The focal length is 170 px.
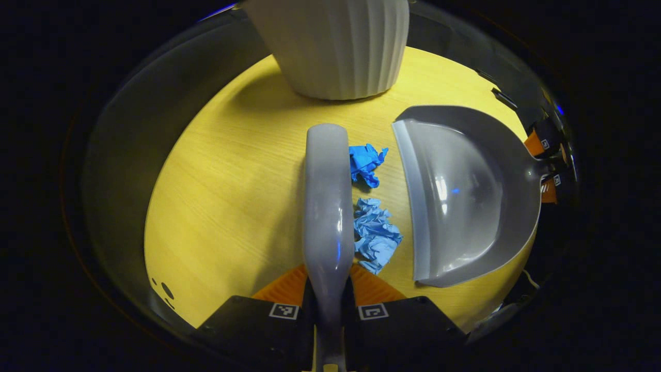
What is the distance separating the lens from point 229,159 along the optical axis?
20.1 centimetres

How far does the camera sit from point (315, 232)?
0.101 meters

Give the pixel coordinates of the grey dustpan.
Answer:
(465, 196)

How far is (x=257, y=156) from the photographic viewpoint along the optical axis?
0.648 ft

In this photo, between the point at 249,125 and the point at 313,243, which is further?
the point at 249,125

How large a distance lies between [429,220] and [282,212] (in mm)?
164

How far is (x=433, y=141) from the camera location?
182mm

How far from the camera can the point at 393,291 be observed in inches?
3.27

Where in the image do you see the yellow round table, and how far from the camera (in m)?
(232, 196), 0.185 m

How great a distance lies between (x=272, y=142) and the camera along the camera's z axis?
202 mm

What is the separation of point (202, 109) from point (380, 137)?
1.279 feet

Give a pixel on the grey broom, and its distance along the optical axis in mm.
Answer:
(326, 207), 107 mm

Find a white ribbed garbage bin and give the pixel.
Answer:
[335,46]

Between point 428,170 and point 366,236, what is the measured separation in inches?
4.58

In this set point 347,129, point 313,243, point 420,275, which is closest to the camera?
point 313,243

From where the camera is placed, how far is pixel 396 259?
149mm

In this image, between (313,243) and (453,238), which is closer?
(313,243)

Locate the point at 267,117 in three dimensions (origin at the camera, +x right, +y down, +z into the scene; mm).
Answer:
(-95, -125, 217)

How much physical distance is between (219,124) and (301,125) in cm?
16.4

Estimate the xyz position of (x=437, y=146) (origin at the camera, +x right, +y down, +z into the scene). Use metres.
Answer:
(0.144, -0.065, 0.179)

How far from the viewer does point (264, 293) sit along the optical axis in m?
0.080
